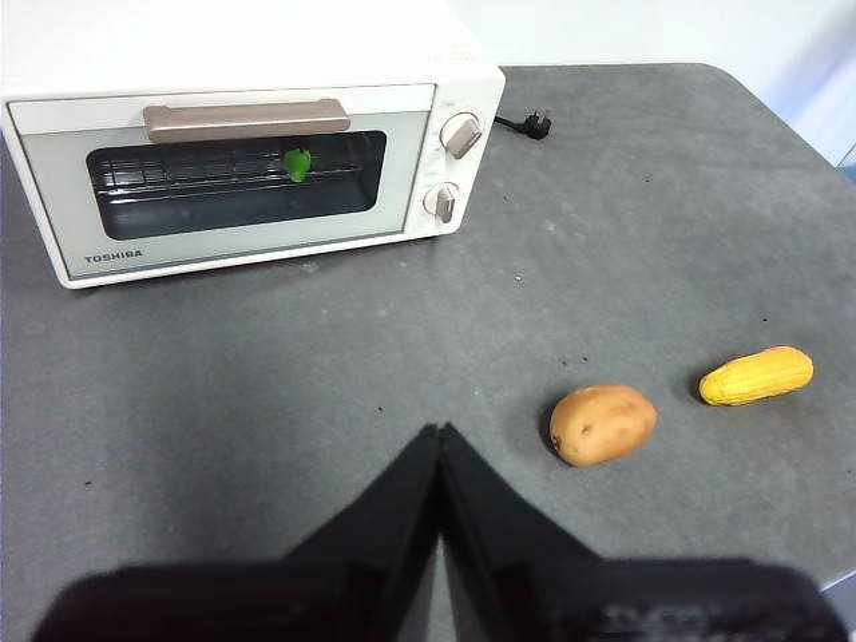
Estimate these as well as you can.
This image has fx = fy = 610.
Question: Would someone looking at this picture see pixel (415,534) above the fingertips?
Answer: no

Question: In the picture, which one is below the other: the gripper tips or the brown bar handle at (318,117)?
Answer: the gripper tips

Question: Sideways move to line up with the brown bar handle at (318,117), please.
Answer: left: 84 millimeters

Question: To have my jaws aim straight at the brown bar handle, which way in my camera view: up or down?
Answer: up

